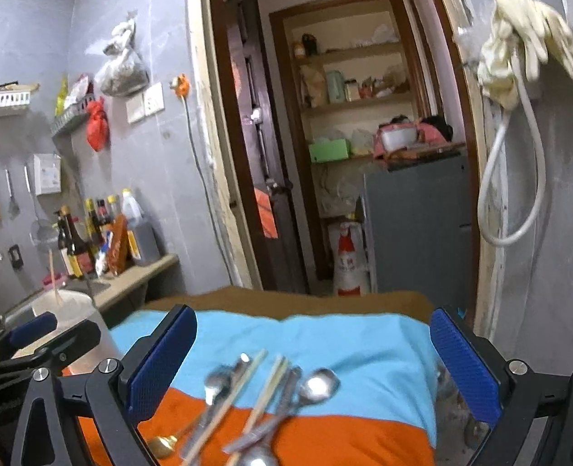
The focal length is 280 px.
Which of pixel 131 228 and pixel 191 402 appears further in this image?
pixel 131 228

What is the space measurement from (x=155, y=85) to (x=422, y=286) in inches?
48.47

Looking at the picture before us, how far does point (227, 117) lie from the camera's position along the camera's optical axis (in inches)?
30.15

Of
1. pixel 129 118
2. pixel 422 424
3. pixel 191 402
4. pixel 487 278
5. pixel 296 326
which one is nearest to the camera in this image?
pixel 422 424

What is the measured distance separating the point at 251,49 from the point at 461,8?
1115 millimetres

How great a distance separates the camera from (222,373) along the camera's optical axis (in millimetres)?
312

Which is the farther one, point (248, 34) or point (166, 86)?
point (248, 34)

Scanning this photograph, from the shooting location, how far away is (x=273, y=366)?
30.7 centimetres

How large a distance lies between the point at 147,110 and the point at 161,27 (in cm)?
28.6

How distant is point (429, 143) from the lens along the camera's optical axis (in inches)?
46.08

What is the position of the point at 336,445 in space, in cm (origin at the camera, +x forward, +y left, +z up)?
(19.4, -4.0, -19.0)

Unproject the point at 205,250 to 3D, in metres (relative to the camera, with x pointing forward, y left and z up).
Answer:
(0.842, 0.250, -0.055)

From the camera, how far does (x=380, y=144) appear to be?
1545mm

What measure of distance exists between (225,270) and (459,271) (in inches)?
35.75

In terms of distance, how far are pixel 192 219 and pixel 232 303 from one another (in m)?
0.446

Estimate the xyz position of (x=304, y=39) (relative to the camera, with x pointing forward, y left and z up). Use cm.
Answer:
(167.8, -9.9, 140.2)

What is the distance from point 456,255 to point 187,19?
1285 mm

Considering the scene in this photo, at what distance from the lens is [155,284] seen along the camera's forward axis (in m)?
0.967

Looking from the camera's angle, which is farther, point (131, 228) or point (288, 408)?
point (131, 228)

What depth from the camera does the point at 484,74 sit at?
1.208 ft

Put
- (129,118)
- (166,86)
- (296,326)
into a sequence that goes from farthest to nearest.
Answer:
(129,118)
(166,86)
(296,326)

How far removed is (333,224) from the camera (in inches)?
80.30

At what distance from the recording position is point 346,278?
169.7cm
